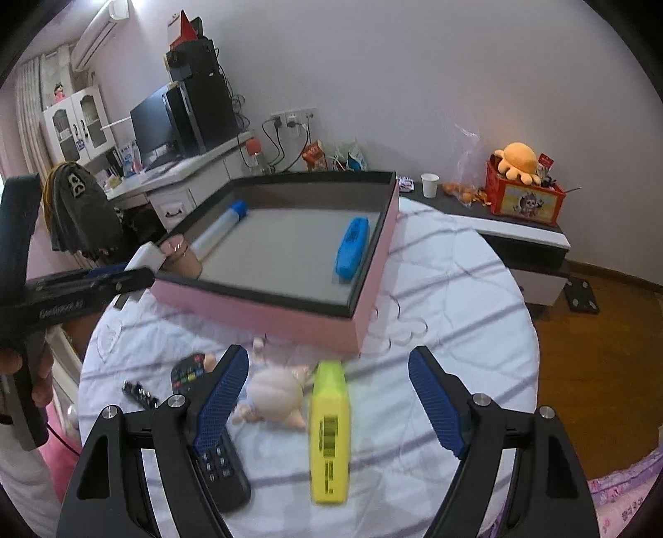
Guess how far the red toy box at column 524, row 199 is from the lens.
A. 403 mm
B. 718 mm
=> B.
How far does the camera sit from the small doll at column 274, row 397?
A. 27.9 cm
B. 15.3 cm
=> B.
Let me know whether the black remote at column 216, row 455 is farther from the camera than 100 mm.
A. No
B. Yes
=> B.
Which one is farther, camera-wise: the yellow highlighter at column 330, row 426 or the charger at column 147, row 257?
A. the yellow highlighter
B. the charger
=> B.
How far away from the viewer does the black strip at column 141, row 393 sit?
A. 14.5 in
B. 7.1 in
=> B.
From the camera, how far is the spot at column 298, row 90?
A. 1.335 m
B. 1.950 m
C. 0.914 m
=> C.
